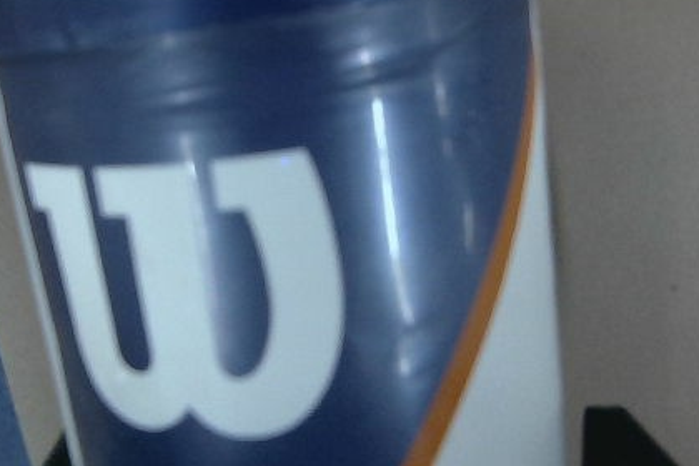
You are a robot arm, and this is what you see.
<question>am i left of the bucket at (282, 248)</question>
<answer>no</answer>
